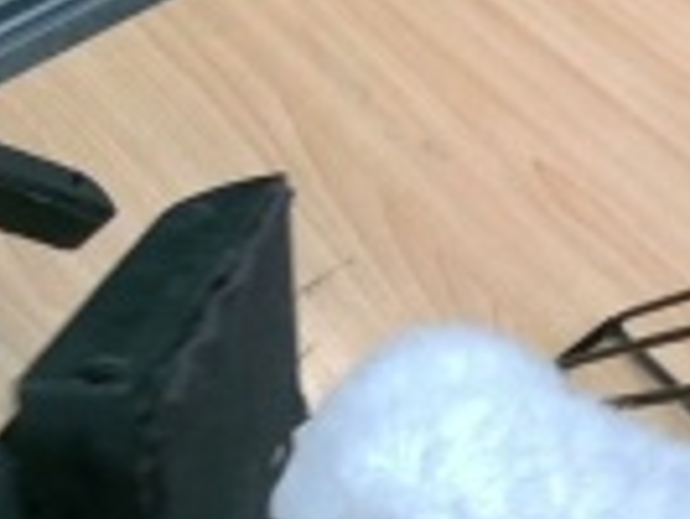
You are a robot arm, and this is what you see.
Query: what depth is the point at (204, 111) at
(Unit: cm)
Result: About 44.3 centimeters
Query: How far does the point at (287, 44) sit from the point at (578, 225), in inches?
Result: About 5.6 inches
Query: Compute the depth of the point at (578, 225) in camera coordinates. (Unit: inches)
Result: About 15.8 inches
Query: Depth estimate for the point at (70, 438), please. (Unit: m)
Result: About 0.070 meters
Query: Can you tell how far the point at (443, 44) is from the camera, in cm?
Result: About 45.6 centimeters
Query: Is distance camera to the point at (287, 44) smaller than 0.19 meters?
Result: No
